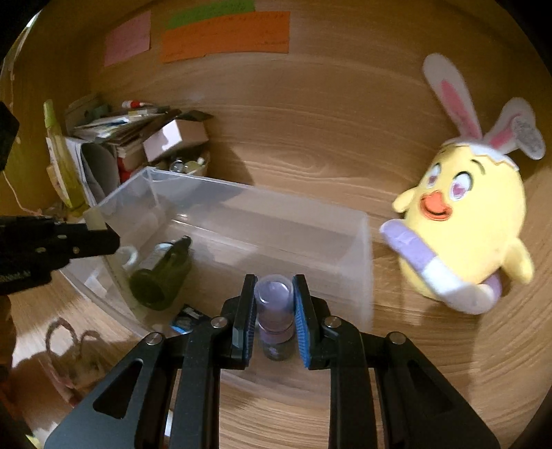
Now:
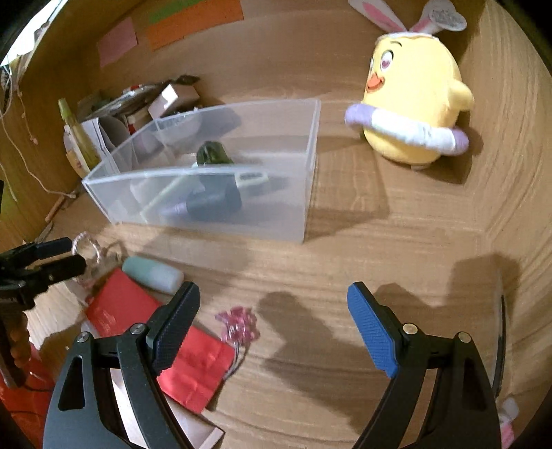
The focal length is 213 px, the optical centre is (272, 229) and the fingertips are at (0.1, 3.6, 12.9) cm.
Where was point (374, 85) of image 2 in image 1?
[434, 210]
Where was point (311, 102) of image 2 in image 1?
[355, 214]
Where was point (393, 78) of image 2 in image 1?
[460, 213]
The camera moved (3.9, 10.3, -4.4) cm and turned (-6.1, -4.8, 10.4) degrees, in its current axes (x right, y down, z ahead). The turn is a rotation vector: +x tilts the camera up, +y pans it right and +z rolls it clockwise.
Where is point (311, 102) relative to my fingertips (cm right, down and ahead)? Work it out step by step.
Match in image 1: (355, 214)
Lens distortion: too large to triangulate
Depth by eye ≈ 21.9 cm
Right of the camera ≈ 4.6 cm
Down from the camera ≈ -15.1 cm
From the fingertips = (right, down, depth) - fingertips = (4.6, -15.1, 21.9) - (0.1, 3.6, 12.9) = (4.5, -18.7, 9.0) cm
Is that point where the fingertips would close? no
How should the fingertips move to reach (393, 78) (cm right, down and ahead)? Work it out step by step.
Match in image 1: (460, 213)
Lens distortion: too large to triangulate
Depth by eye ≈ 15.3 cm
Right of the camera ≈ 12.6 cm
Down from the camera ≈ -15.7 cm
From the fingertips = (right, down, depth) - fingertips = (12.6, -15.7, 15.3) - (0.1, 3.6, 12.9) = (12.5, -19.3, 2.4) cm
Is that point where the fingertips would close? no
